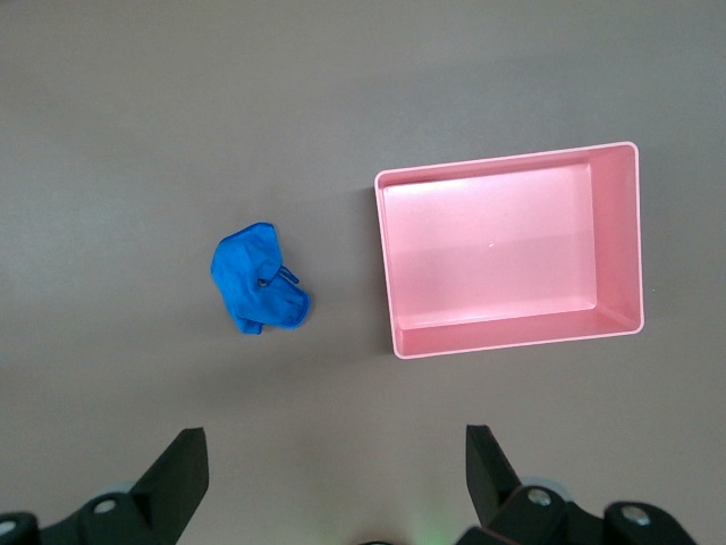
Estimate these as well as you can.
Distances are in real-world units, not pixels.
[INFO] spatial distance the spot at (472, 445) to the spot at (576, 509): 3.8 cm
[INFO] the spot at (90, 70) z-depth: 62.5 cm
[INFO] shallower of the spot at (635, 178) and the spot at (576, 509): The spot at (576, 509)
